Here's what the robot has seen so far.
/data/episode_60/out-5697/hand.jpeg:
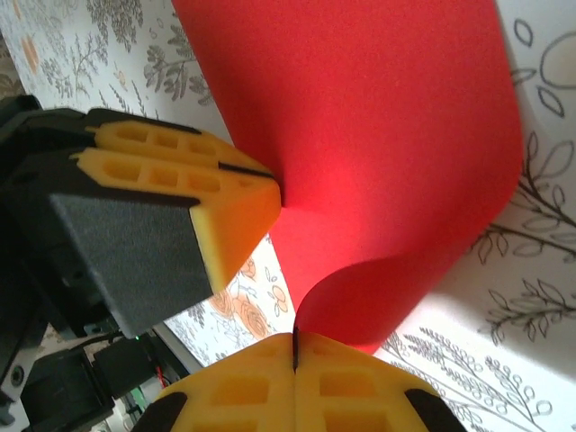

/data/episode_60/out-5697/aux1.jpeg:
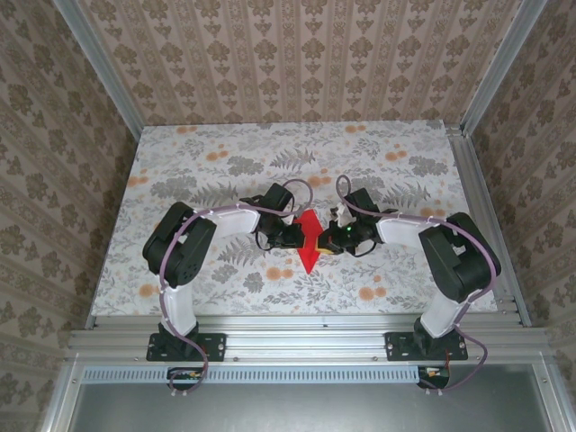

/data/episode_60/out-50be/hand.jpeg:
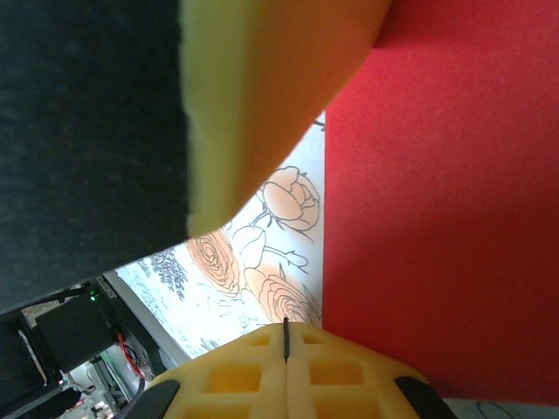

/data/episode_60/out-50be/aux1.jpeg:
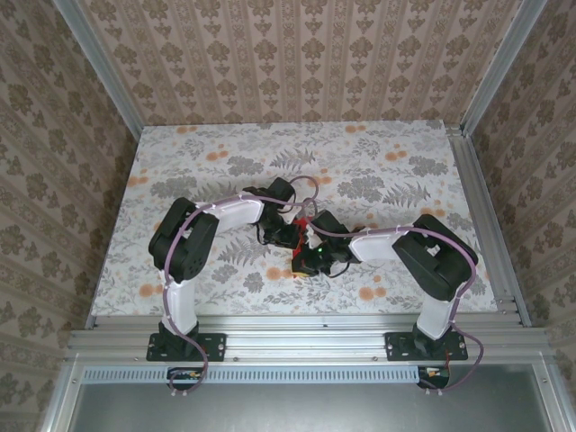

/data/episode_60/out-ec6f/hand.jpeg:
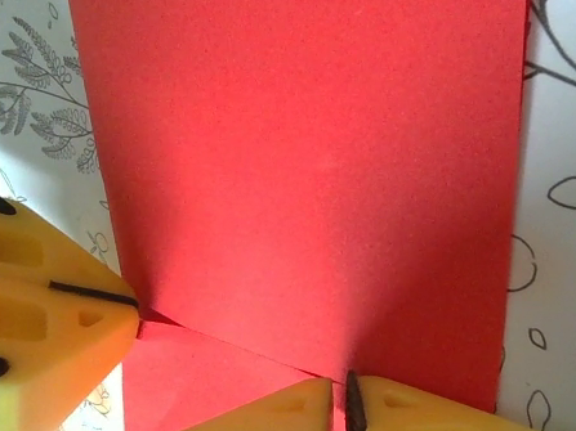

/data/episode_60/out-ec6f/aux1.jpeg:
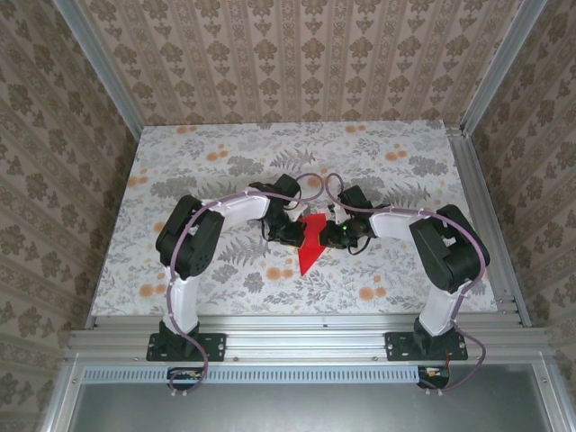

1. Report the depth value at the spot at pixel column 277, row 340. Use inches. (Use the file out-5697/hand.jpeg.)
Approximately 3.3 inches.
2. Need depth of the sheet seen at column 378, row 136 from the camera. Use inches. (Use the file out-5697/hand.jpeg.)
Approximately 3.5 inches.
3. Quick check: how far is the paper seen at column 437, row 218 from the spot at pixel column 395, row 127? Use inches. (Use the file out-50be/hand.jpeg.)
Approximately 0.6 inches.
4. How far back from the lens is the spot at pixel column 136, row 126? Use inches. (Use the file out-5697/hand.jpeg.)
Approximately 4.9 inches.
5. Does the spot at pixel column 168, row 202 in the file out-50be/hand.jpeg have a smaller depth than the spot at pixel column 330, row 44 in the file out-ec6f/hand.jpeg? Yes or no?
Yes.
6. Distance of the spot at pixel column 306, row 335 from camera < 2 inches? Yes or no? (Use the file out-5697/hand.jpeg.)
No.
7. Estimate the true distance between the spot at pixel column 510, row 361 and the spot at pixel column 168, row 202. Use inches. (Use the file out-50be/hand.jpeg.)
Approximately 2.2 inches.
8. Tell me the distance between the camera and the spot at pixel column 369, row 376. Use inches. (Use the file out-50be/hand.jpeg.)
Approximately 2.5 inches.
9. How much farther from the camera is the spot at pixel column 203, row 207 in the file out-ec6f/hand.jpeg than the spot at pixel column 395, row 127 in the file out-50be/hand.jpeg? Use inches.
2.1 inches.
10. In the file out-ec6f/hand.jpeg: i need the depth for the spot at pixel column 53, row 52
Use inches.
Approximately 5.2 inches.
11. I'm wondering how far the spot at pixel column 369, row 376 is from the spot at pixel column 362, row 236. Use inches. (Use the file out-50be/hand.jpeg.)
Approximately 1.1 inches.
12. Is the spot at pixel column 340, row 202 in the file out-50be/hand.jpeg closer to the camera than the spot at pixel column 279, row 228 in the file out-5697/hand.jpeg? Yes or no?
Yes.
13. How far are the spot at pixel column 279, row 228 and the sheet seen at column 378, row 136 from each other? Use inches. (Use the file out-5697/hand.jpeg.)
Approximately 2.4 inches.
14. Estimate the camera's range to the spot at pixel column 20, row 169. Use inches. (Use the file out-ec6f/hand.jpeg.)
Approximately 6.4 inches.
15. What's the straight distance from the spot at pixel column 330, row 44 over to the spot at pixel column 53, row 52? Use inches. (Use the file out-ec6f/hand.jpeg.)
Approximately 3.4 inches.
